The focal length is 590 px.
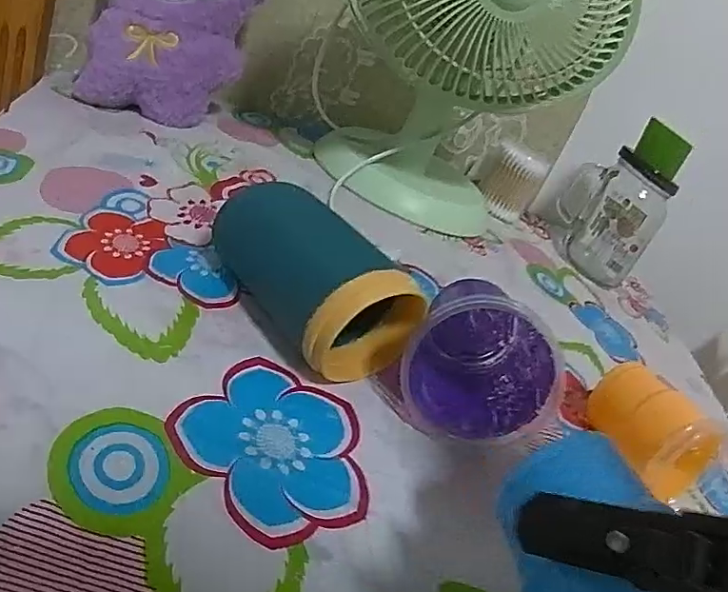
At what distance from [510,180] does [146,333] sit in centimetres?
45.0

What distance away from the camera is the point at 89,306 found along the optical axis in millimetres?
252

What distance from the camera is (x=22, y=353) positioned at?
212 mm

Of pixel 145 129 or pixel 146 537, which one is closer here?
pixel 146 537

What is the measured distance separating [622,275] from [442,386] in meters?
0.378

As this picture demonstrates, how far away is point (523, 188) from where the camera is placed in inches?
23.68

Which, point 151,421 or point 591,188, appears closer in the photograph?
point 151,421

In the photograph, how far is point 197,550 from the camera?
0.178 metres

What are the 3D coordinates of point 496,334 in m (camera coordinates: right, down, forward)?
(0.075, 0.019, 0.326)

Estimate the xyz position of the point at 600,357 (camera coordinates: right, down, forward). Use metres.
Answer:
(0.196, 0.040, 0.454)

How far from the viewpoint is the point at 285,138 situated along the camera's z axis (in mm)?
546

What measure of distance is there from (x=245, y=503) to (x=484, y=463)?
0.430ft

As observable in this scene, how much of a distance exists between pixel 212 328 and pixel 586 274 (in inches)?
17.77

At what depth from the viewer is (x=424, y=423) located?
28.1 cm

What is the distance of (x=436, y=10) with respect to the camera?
0.368 metres

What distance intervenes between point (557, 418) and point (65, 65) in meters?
0.536

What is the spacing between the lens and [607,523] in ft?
0.460

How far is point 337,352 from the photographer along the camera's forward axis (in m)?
0.294

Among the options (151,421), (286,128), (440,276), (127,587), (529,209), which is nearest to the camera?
(127,587)

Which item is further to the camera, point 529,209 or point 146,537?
point 529,209

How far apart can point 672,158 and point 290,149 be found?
0.383 m

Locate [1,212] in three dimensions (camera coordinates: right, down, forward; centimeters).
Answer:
(-19.9, -5.7, 28.5)

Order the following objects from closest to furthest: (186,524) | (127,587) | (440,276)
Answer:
(127,587), (186,524), (440,276)
